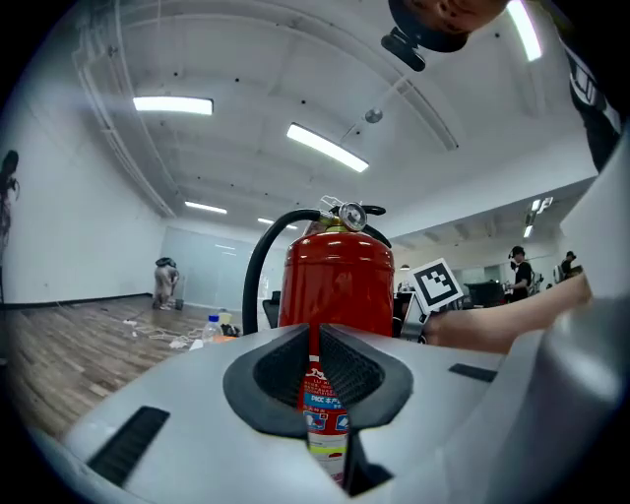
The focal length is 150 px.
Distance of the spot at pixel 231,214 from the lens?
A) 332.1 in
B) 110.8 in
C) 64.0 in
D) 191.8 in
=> D)
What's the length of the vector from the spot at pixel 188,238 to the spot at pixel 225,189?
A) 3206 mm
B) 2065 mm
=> B)
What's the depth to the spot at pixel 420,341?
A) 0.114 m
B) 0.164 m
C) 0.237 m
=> B)
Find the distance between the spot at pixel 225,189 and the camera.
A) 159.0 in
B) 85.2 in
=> A)
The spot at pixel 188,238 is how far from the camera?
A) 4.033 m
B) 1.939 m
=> A)
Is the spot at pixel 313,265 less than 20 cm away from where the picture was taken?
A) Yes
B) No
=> A)
